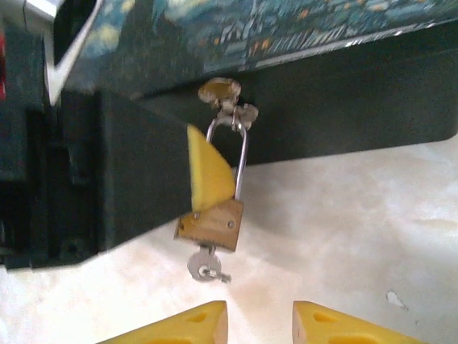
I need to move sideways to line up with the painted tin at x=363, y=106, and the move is 0.06 m to the right.
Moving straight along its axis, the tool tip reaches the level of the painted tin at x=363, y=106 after 0.11 m.
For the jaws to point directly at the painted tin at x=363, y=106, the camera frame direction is up.
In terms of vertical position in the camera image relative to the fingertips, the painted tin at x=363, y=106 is further up.
